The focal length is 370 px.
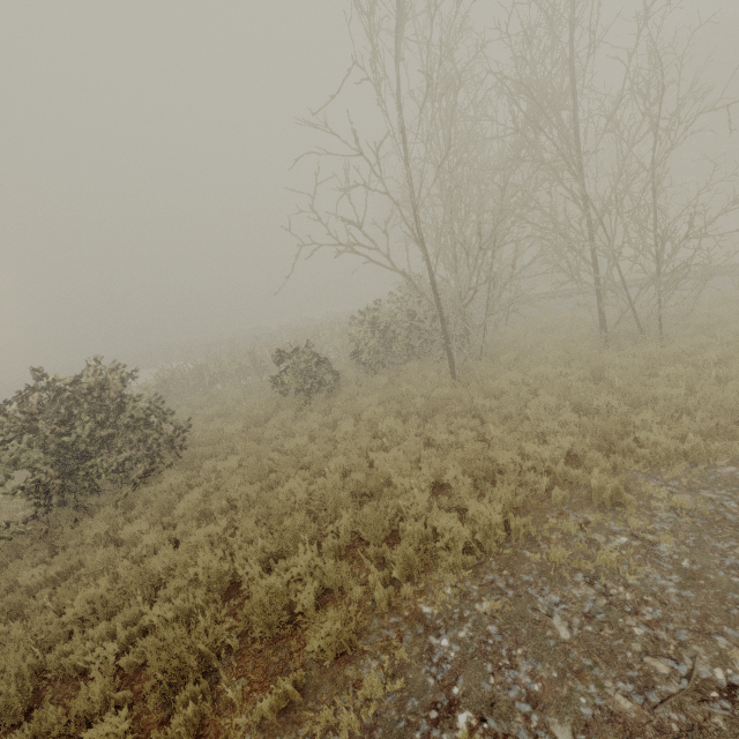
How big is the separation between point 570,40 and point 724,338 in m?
9.08

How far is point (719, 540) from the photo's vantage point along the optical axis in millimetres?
4562

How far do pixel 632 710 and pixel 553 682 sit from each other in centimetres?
61

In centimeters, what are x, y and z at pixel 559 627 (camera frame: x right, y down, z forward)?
(206, 280, 401)

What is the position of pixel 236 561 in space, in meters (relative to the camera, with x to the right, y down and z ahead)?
(-2.04, 2.94, 5.65)

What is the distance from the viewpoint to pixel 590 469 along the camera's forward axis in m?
6.31

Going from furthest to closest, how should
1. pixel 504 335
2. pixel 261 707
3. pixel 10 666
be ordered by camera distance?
pixel 504 335
pixel 10 666
pixel 261 707

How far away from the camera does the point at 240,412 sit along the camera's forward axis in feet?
45.9

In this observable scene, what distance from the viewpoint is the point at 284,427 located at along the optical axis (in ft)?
37.6

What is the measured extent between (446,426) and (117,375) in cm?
877

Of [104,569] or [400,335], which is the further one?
[400,335]

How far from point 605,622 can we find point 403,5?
475 inches

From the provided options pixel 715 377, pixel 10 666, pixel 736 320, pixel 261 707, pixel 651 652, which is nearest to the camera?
pixel 651 652

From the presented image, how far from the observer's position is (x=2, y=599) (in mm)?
6555

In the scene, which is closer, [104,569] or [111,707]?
[111,707]

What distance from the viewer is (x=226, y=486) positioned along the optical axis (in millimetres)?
8195

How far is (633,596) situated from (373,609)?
3.03 m

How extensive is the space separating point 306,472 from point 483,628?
4567 mm

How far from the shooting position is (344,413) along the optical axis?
1113cm

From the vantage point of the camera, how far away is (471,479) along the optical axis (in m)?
6.96

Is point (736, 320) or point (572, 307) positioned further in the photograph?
point (572, 307)

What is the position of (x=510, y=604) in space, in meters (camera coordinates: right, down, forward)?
(1.68, 2.79, 4.39)

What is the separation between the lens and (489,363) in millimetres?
12852
